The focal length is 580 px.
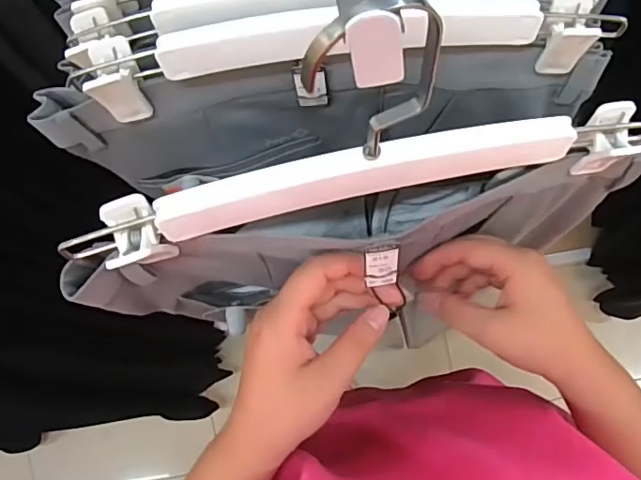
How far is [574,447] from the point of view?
280mm

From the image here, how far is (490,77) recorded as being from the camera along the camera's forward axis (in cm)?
33.5

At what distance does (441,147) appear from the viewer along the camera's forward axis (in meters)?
0.25

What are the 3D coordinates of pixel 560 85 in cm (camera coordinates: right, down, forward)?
(14.8, -10.5, 34.0)

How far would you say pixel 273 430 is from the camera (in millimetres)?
303

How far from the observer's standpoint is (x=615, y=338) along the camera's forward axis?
1.32 metres

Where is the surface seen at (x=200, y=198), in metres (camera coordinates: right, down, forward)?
(-0.053, -0.019, 0.252)

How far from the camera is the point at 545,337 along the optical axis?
32.3cm

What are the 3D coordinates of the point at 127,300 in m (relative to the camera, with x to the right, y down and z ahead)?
(-0.117, 0.032, 0.335)

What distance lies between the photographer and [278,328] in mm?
307

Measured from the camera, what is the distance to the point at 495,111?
0.36m

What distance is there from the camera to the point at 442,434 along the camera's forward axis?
0.32 m
